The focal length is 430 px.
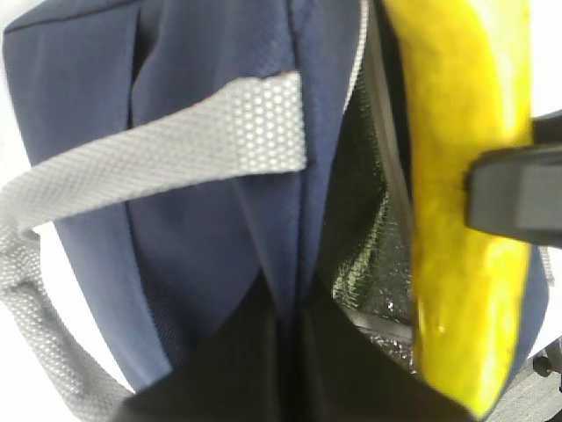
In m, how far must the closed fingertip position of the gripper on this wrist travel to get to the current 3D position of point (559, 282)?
0.475

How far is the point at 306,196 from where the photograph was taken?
9.7cm

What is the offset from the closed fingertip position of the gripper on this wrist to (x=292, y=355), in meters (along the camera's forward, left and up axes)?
(-0.026, 0.000, 0.001)

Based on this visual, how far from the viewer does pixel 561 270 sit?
47.7 cm

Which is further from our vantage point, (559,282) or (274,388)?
(559,282)

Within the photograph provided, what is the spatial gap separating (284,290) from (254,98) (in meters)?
0.044

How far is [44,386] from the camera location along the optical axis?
0.289m

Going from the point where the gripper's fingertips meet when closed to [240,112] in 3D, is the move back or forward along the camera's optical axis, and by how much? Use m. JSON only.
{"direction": "back", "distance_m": 0.026}

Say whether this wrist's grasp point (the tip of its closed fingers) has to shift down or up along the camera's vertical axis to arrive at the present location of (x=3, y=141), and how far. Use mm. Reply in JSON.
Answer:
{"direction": "up", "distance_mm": 69}

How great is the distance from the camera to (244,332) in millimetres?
81

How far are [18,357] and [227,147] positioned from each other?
0.270 metres

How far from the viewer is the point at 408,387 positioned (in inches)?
2.52

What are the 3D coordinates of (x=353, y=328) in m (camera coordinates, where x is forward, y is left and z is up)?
(0.085, -0.014, -0.026)

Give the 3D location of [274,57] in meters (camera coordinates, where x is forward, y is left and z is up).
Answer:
(0.094, 0.001, 0.030)

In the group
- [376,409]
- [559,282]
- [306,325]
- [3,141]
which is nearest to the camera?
[376,409]

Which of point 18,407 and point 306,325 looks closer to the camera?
point 306,325

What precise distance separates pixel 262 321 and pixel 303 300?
0.013 m

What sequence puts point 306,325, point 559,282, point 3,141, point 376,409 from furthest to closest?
point 559,282 > point 3,141 > point 306,325 > point 376,409

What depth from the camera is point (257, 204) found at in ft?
0.327

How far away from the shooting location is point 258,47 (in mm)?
94

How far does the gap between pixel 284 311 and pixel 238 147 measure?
38mm

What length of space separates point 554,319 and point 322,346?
1.680 ft

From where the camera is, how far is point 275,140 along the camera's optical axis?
9.4 cm

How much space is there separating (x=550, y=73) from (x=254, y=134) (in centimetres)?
43.6

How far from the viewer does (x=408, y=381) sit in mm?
66

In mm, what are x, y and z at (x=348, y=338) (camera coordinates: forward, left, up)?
(81, -12, -26)

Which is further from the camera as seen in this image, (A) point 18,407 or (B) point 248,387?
(A) point 18,407
